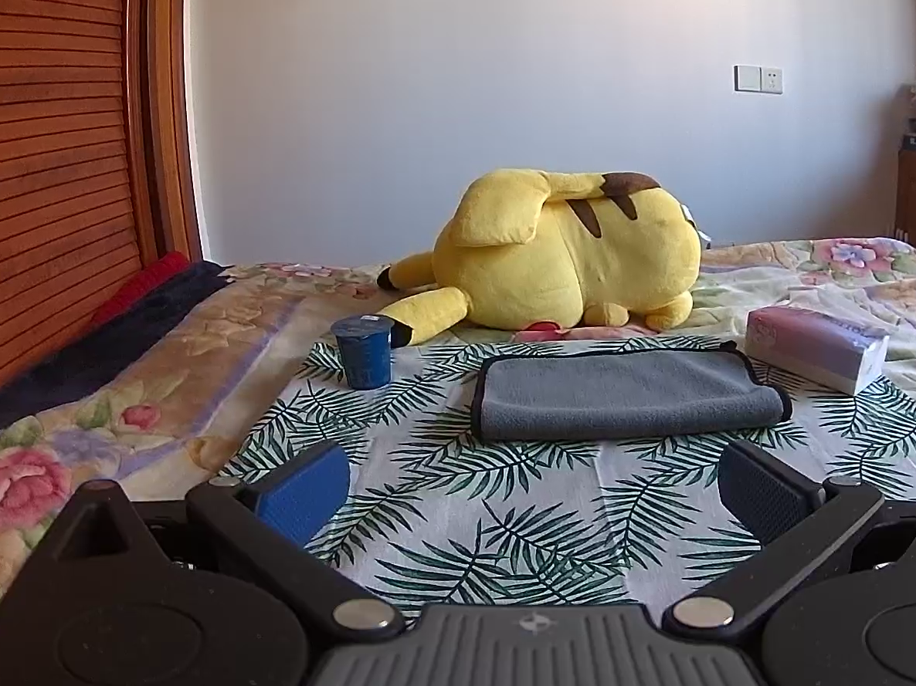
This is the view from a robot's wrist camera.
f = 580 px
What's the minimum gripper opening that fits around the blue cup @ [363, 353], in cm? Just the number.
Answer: 5.9
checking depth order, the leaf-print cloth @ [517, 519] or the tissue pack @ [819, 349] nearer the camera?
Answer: leaf-print cloth
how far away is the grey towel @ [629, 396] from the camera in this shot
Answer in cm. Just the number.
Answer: 55.5
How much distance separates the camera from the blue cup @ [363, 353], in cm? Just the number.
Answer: 58.3
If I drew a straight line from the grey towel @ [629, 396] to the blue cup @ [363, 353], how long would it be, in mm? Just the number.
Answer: 277
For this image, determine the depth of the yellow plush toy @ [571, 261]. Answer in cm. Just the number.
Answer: 80.2
